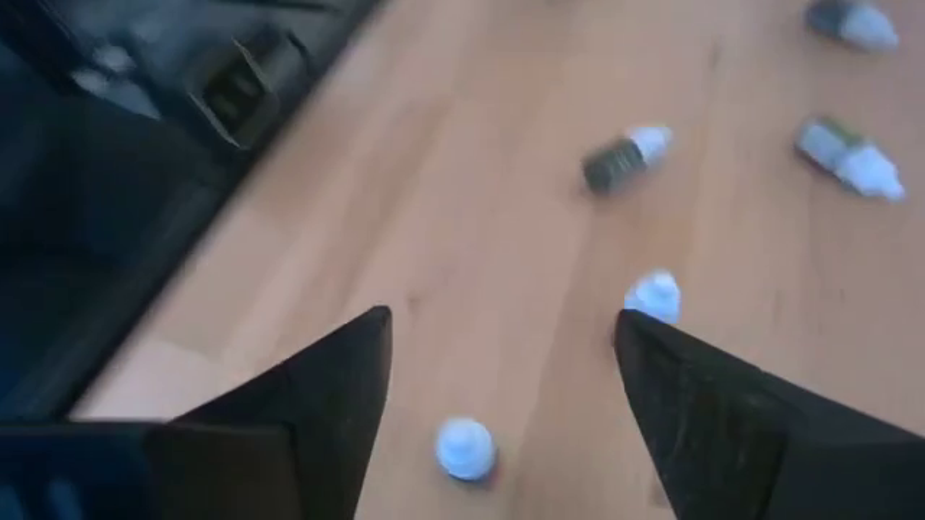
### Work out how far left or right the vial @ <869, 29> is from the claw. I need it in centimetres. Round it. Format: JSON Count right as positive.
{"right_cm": 21}

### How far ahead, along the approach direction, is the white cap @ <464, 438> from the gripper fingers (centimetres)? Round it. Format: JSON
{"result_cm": 2}

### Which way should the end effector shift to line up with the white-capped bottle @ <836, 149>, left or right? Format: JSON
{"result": "right"}

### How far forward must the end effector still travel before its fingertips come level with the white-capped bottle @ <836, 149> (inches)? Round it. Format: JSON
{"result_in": 5}

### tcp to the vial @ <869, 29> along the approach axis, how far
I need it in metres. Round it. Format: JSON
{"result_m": 0.19}

